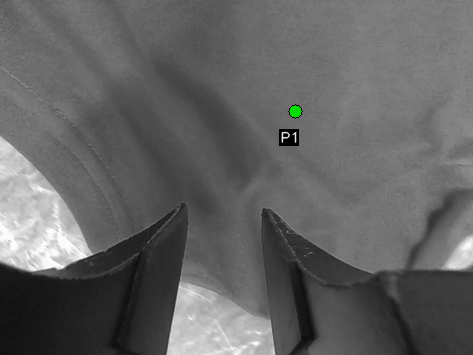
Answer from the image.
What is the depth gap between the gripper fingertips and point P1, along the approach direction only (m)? The remaining forward travel before the fingers are even with point P1 is 0.055 metres.
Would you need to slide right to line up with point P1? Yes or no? Yes
